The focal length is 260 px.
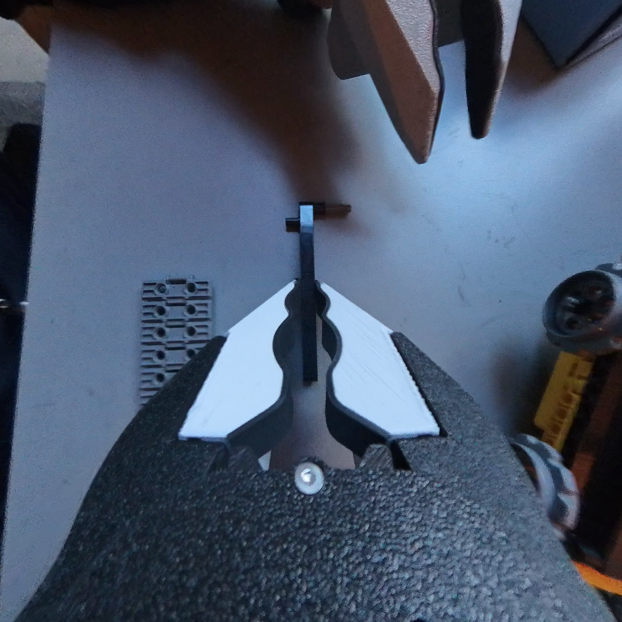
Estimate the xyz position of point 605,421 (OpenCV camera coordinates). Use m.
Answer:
(0.123, 0.047, 0.109)

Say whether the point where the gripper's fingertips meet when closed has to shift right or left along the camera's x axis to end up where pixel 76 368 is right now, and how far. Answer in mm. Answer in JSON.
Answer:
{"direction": "left", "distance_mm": 130}

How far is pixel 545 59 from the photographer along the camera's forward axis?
0.562 feet

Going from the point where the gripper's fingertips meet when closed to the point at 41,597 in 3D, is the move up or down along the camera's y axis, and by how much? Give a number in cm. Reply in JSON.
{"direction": "down", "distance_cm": 5.9}

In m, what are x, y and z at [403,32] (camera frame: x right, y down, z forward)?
(0.031, -0.094, 0.088)

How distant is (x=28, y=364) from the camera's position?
14.5 centimetres

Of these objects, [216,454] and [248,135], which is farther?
[248,135]

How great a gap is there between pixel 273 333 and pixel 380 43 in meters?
0.109

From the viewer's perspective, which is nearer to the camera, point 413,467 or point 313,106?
point 413,467

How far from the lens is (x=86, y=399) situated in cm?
14.4

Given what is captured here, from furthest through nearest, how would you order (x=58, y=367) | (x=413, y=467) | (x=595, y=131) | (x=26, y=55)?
(x=26, y=55) → (x=595, y=131) → (x=58, y=367) → (x=413, y=467)

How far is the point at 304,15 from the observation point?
0.548 ft

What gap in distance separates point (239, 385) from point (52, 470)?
0.149m

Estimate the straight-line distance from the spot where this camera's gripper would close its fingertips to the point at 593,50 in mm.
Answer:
232

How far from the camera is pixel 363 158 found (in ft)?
0.532

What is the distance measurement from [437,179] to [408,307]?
8.3cm

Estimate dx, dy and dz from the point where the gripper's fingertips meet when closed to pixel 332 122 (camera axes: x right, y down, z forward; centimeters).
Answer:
(1.4, -10.4, 1.0)

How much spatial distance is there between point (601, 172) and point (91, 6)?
0.338 m

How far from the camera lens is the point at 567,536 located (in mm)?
109

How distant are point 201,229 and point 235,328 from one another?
3.38 inches

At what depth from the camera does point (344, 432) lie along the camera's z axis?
0.072 metres

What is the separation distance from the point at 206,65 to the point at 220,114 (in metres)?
0.034

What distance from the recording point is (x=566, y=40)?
0.518 ft

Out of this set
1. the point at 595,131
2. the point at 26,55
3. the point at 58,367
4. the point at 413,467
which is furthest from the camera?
the point at 26,55

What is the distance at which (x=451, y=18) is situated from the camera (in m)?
0.111

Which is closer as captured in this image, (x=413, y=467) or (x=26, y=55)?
(x=413, y=467)

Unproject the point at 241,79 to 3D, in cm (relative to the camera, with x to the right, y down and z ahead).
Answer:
(-4.3, -14.5, 16.3)
